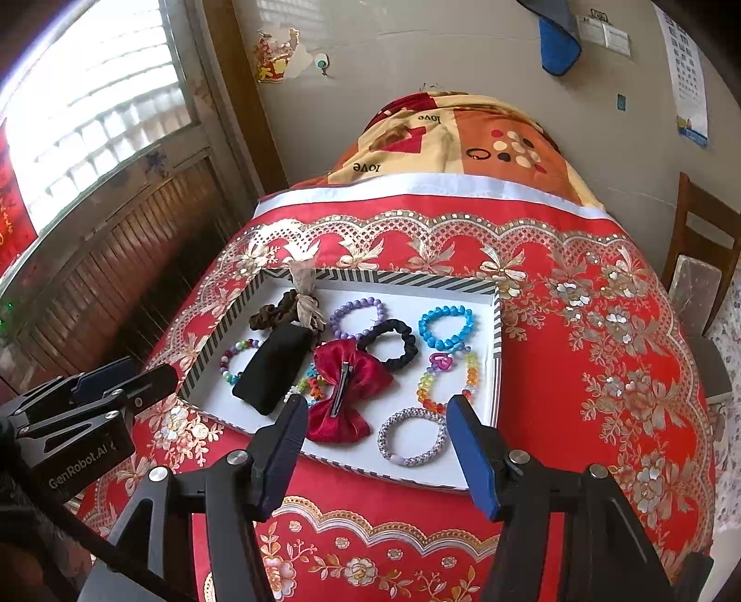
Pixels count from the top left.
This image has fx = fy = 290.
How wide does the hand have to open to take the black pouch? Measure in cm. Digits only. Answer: 5
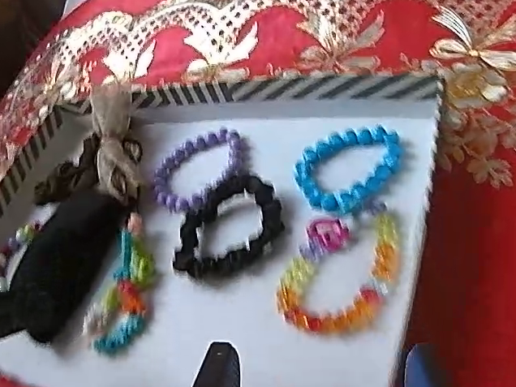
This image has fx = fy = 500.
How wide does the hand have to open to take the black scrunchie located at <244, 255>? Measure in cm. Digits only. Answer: 7
